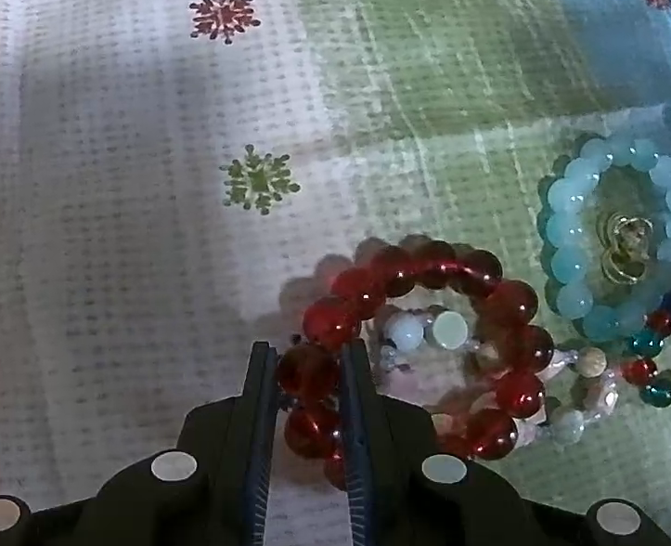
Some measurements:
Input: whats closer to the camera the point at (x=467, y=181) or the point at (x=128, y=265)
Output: point at (x=128, y=265)
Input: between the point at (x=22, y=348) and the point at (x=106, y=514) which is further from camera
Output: point at (x=22, y=348)
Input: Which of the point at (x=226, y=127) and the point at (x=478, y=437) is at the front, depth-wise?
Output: point at (x=478, y=437)
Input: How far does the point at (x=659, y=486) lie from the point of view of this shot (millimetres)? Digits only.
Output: 153
